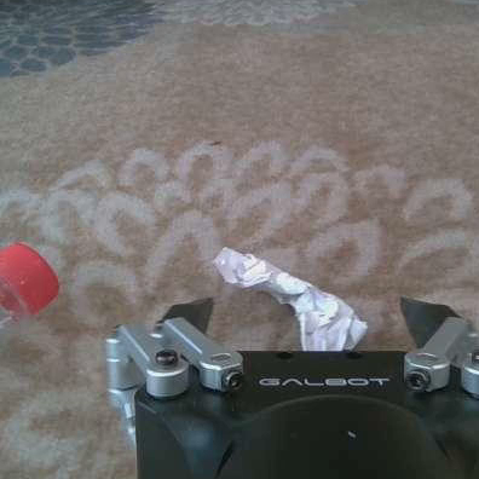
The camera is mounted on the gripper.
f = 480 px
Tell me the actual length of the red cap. Roughly 31 mm.
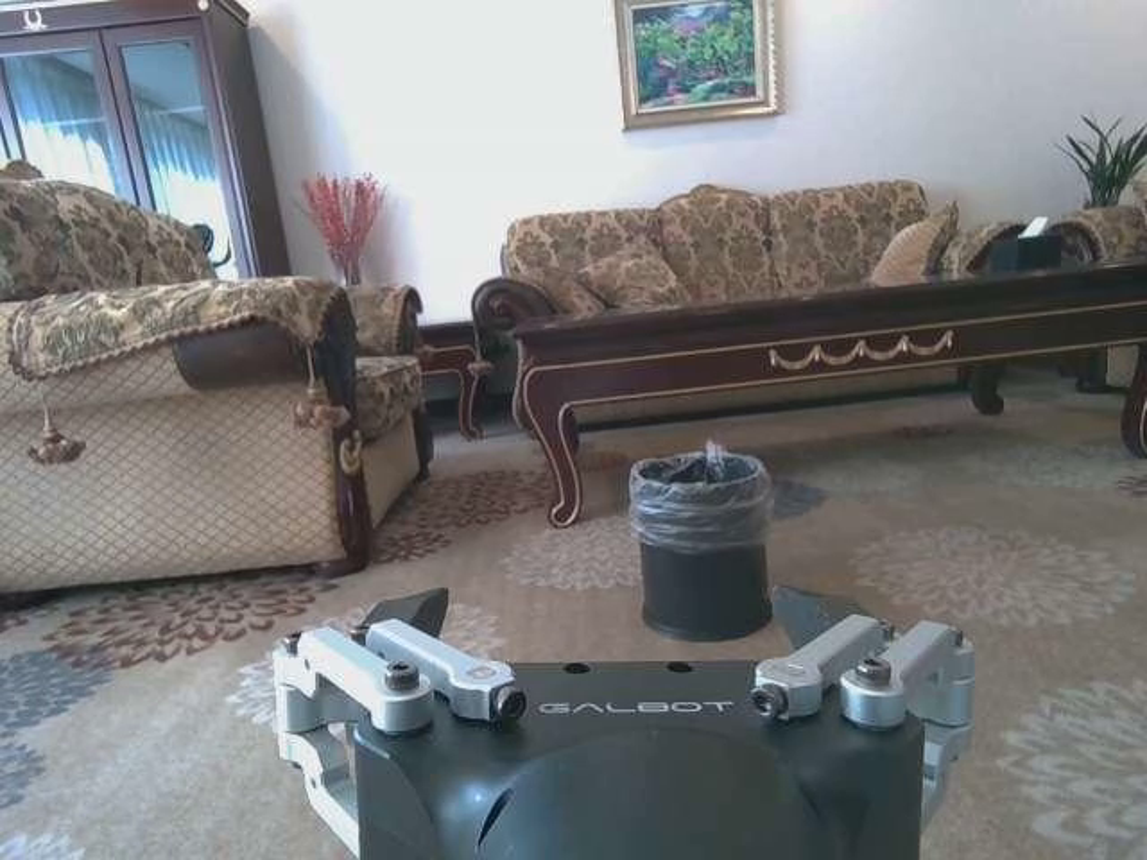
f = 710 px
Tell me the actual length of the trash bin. Roughly 340 mm.
